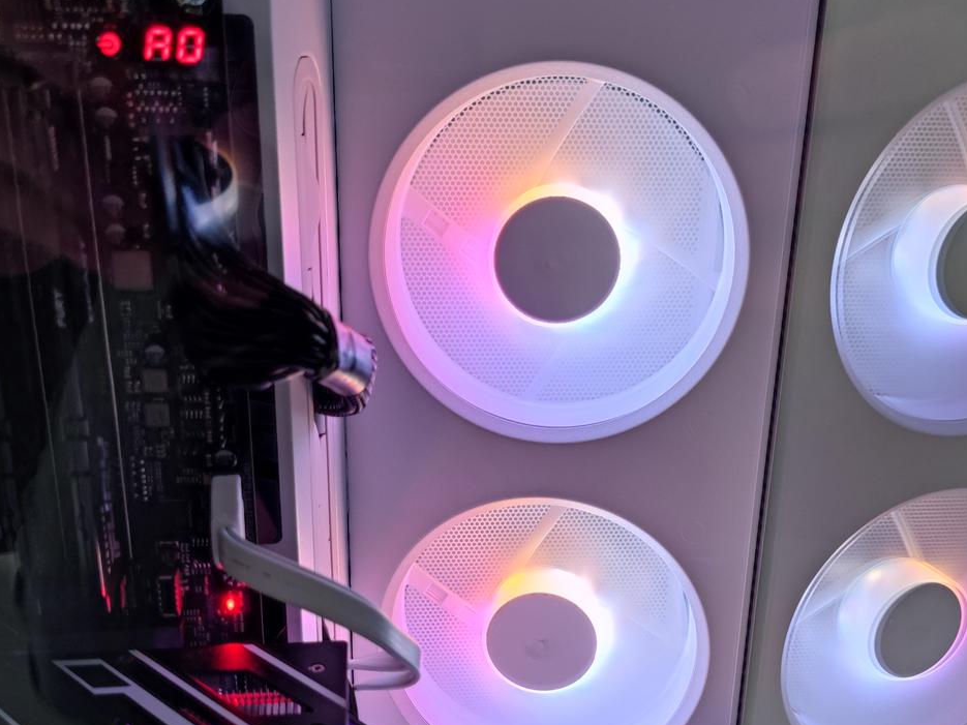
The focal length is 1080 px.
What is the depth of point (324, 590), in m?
0.291
